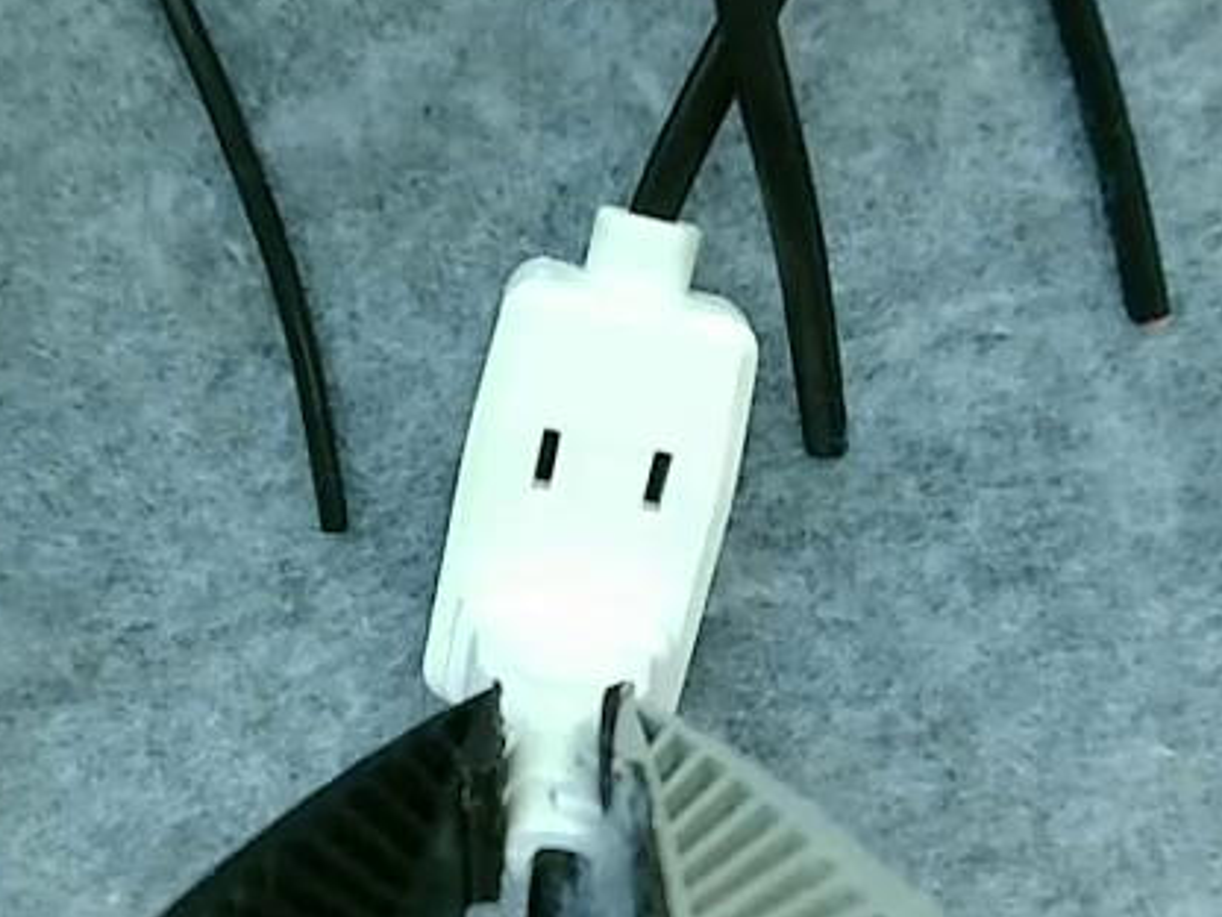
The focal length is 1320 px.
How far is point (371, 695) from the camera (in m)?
0.169
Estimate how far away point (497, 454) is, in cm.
13.8
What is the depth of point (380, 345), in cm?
15.5
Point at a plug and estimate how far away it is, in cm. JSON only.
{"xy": [606, 436], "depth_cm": 13.7}
